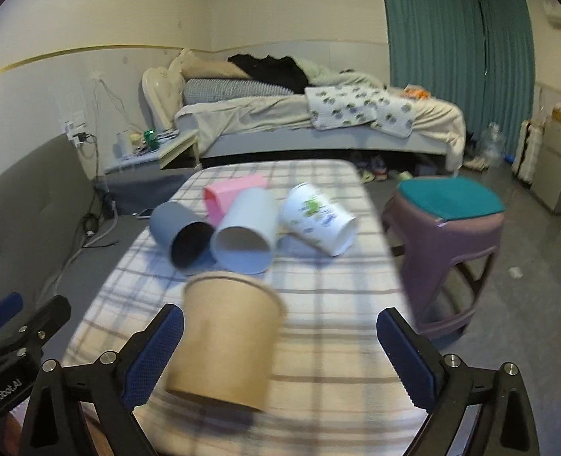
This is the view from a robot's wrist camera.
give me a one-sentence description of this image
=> A gripper's two dark fingers reach toward several cups lying and standing on a table, with a bed, a stool and green curtains behind.
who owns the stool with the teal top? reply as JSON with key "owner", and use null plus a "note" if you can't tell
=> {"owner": null, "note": "can't tell who owns it from a photo"}
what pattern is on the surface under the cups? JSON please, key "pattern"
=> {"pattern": "plaid"}
What's the depth to the printed cup at column 320, row 224? Reply in plain English.
=> About 27.6 cm.
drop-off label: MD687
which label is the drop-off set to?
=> The drop-off label is MD687.
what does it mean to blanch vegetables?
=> boil briefly, then chill in ice water
depth check: the brown paper cup at column 227, row 337 vs the plaid-covered desk at column 332, row 300, which is farther
Reply in plain English.
=> The plaid-covered desk, it's more distant.
